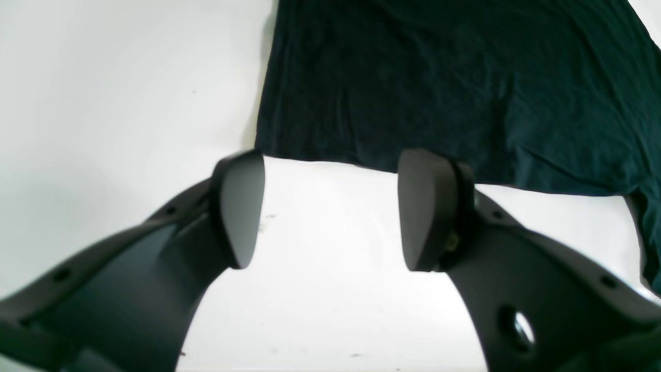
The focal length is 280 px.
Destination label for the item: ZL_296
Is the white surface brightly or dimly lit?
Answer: Brightly lit.
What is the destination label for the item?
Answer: The item's destination label is ZL_296.
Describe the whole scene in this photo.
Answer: A piece of dark green fabric lies on a plain white surface, running off the top and right of the view. Two dark gripper fingers reach in from the bottom left and bottom right, with an open gap between them.
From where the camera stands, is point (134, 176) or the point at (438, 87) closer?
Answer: point (134, 176)
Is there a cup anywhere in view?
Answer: No, there isn't.
